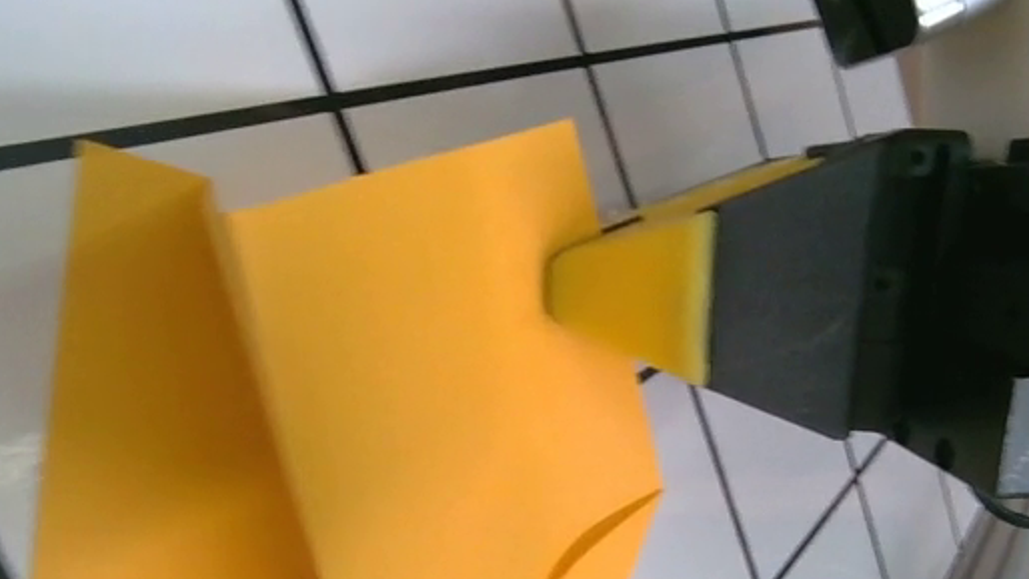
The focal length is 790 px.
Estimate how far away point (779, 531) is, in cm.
30.8
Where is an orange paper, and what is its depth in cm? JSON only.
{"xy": [423, 503], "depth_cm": 15.2}
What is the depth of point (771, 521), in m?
0.305
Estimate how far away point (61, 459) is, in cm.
13.7
